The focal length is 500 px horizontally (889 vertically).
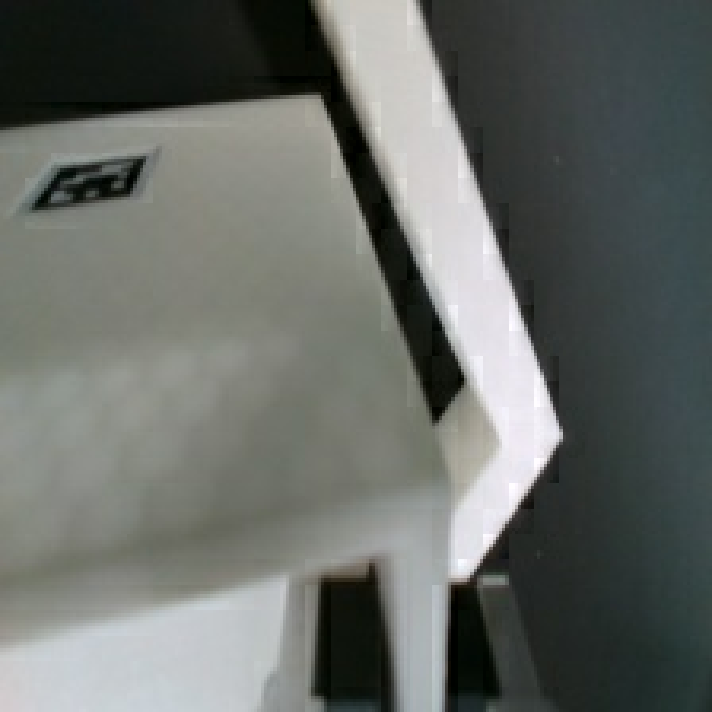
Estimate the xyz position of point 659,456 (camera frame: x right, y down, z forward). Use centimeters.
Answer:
(15.1, 3.0, 25.4)

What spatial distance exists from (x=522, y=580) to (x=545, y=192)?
11.0cm

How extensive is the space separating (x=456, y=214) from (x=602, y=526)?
0.152 metres

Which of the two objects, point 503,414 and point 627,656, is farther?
point 627,656

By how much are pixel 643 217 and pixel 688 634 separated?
16.7cm

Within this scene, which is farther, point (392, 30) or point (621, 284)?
point (621, 284)

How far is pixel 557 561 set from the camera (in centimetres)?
25.2

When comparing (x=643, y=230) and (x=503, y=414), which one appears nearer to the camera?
(x=503, y=414)

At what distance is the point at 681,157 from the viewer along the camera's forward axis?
0.215 m

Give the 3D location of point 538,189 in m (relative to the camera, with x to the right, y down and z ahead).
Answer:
(0.070, -0.036, 0.199)

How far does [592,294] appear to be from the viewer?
219 mm

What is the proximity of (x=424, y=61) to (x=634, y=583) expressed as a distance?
217mm

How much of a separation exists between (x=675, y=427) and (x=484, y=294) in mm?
147

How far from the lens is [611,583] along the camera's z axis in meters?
0.267

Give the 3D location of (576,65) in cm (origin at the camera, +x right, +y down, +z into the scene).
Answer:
(8.2, -6.1, 19.1)

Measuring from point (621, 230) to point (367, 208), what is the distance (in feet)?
0.374

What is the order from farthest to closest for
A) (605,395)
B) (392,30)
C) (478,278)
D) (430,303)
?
(605,395) > (430,303) > (478,278) > (392,30)

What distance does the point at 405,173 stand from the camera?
0.151 meters

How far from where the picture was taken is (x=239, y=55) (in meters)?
0.159

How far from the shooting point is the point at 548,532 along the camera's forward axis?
0.805ft

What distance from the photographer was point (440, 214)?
0.515 ft

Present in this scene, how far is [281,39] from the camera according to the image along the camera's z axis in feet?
0.527

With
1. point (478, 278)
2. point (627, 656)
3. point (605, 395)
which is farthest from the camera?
point (627, 656)
